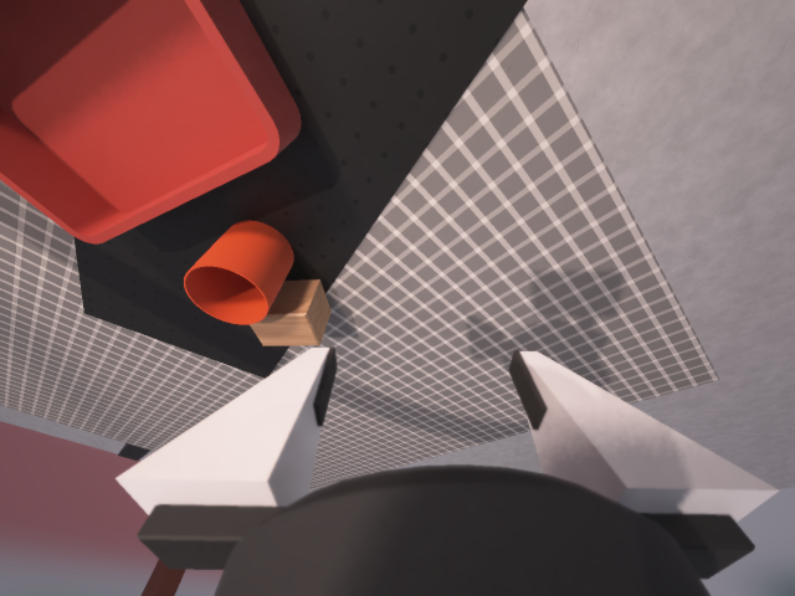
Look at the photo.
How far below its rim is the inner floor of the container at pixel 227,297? 5.8 cm
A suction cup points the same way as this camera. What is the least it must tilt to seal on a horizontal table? 43°
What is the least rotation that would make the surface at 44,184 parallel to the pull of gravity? 0°
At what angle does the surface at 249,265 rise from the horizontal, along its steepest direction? 90°
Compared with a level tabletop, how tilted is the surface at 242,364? 1°
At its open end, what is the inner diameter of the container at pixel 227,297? 5.7 cm
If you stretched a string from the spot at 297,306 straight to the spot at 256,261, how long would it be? 5.4 cm
